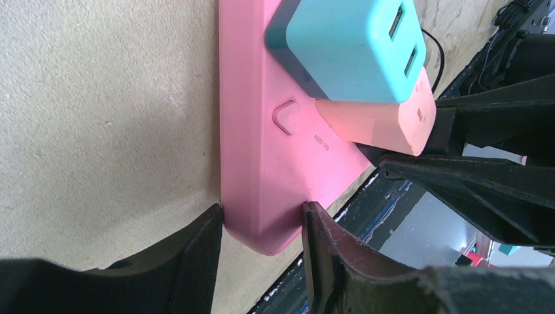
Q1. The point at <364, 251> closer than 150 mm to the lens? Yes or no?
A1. yes

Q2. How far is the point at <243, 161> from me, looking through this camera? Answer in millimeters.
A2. around 123 mm

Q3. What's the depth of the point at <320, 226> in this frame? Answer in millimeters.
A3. around 109 mm

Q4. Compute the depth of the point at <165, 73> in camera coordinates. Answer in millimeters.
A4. around 124 mm

